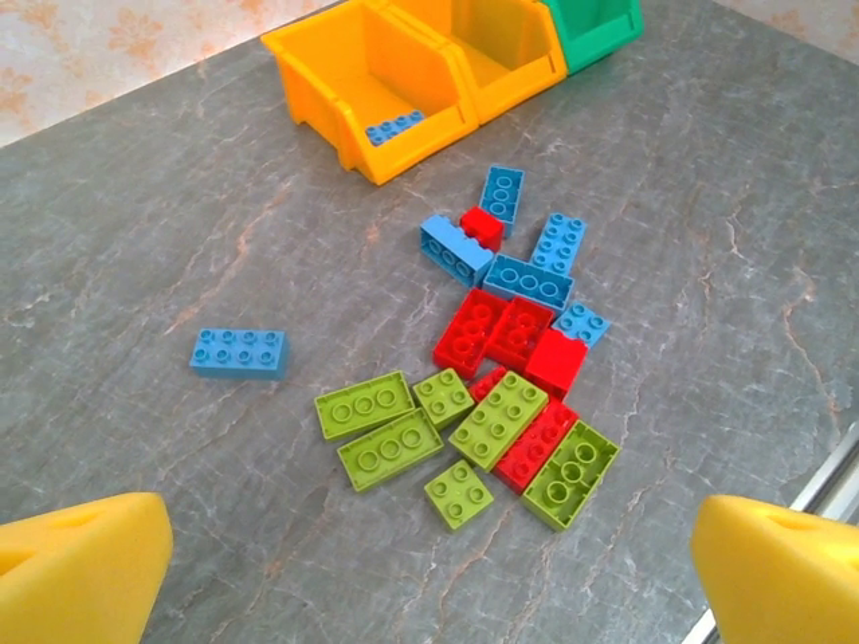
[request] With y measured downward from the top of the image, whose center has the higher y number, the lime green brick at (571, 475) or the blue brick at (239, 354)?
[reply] the lime green brick
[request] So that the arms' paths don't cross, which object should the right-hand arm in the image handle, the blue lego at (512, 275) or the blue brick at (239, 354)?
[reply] the blue lego
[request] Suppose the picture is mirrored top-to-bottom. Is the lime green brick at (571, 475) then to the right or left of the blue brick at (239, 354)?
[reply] right
